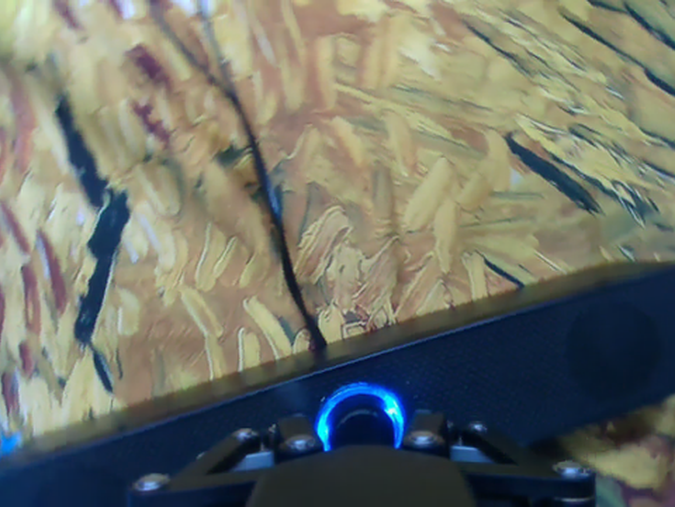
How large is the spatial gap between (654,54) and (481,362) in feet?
0.614

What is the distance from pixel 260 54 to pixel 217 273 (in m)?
0.107

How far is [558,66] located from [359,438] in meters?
0.206

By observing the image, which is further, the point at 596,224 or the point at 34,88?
the point at 596,224

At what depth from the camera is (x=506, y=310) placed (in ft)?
0.868

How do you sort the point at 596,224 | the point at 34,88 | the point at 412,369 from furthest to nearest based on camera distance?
the point at 596,224 → the point at 34,88 → the point at 412,369

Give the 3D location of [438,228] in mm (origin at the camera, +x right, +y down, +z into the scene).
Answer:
(50, -12, 313)

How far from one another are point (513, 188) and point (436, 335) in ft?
0.322

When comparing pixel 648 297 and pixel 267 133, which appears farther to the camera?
pixel 267 133

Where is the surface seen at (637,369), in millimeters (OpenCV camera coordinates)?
(128, 50, 266)

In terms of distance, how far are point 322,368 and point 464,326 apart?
0.201 ft

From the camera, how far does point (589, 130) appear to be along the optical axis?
0.316m

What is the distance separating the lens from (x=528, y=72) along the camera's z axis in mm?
313

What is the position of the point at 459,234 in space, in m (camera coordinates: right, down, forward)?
(0.061, -0.009, 0.314)

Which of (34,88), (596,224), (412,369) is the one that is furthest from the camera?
(596,224)

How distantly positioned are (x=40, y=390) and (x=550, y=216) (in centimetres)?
25.9

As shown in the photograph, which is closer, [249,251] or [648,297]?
[648,297]

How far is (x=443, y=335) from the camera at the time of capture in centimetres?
26.1

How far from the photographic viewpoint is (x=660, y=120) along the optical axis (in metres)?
0.318

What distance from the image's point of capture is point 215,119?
30.4 centimetres

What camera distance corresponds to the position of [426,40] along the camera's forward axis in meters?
0.310

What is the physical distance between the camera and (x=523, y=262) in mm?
317

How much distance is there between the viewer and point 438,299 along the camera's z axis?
316mm
